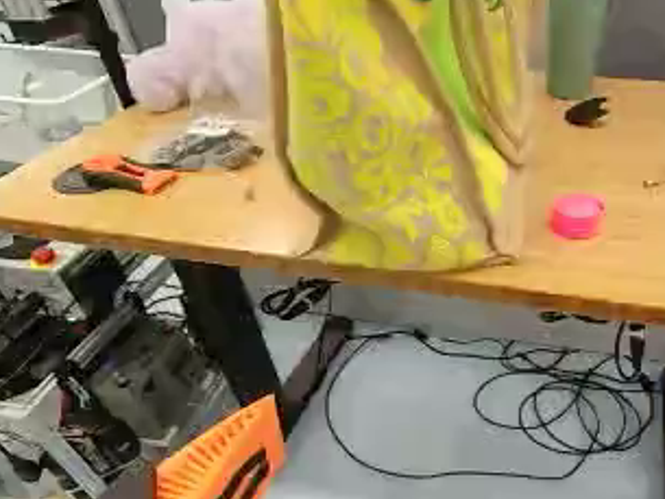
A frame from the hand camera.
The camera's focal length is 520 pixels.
Out of the burlap bag at x=391, y=88 and the table at x=642, y=245, the one further from the camera is the table.
The green cup at x=578, y=33 and the spot at pixel x=541, y=351 differ in depth, and the closer of them is the green cup at x=578, y=33.
The camera's distance to the spot at pixel x=142, y=59 comes out to 0.866m.
